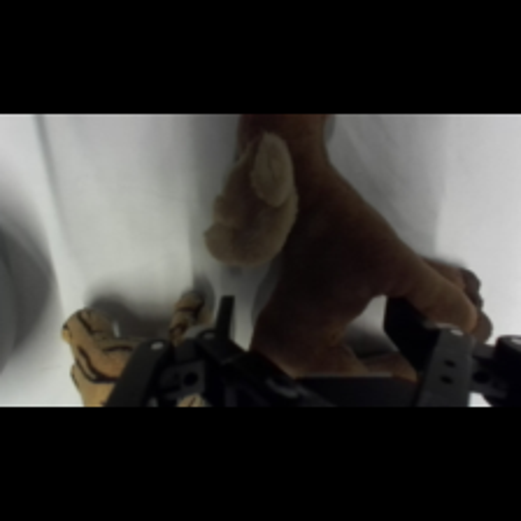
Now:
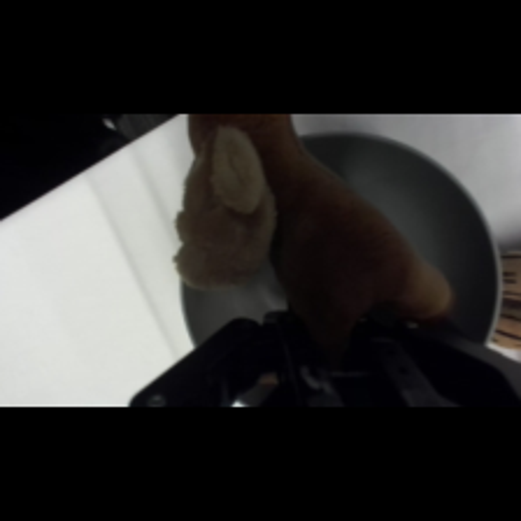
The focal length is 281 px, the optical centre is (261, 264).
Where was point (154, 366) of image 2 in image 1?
out of view
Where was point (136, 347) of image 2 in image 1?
out of view
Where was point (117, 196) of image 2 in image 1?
out of view
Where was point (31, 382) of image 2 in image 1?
out of view
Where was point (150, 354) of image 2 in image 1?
out of view
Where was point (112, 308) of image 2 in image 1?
out of view
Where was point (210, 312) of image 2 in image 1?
out of view
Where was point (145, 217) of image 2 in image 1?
out of view
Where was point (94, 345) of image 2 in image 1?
out of view
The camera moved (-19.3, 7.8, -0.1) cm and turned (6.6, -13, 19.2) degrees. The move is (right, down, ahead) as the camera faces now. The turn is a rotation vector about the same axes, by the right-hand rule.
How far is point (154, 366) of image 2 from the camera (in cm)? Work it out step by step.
In image 1: out of view, so can't triangulate
Depth by eye: about 25.1 cm
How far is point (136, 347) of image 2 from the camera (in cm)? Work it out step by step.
In image 1: out of view, so can't triangulate
Depth by eye: about 25.0 cm
